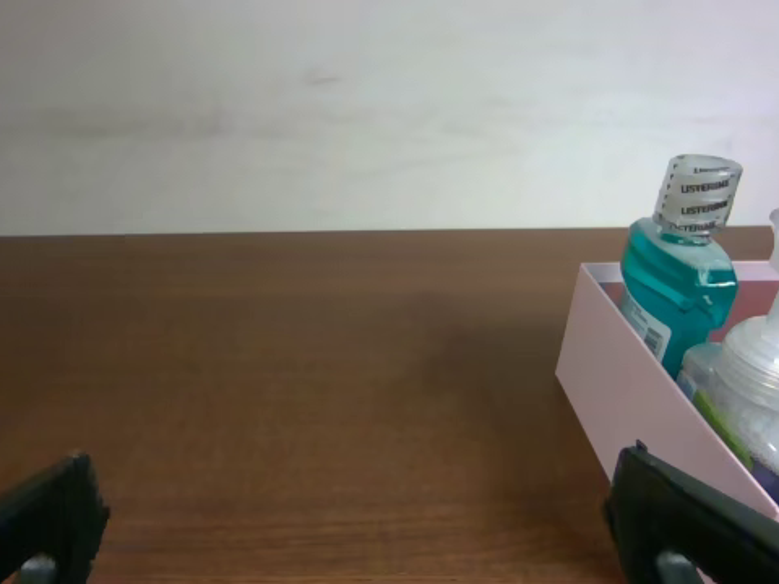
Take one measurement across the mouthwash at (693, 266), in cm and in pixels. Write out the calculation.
Actual size ≈ 5.5 cm
Edge pixels: (622, 263), (732, 268)
Size in pixels = √((732 - 622)² + (268 - 263)²) = 110 px
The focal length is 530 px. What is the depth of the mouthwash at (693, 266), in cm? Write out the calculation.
Distance = focal length × actual size / size in pixels = 530 × 5.5 / 110 = 26.5 cm
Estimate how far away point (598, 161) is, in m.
0.59
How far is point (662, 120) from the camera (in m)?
0.57
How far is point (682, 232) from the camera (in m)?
0.26
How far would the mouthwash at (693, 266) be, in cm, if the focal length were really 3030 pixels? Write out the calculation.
Distance = focal length × actual size / size in pixels = 3030 × 5.5 / 110 = 151.5 cm
